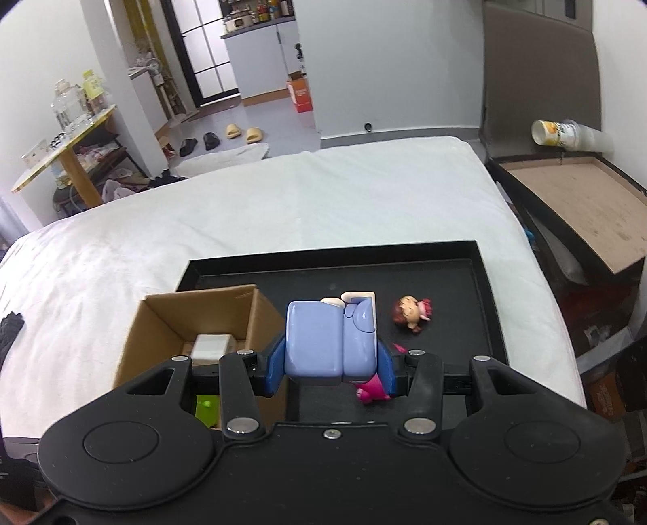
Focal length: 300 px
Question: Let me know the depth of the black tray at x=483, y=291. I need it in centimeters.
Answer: 29.6

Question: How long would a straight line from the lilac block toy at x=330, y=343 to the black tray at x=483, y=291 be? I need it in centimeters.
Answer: 24.2

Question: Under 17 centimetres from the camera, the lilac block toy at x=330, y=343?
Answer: Yes.

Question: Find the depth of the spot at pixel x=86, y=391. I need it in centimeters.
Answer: 29.2

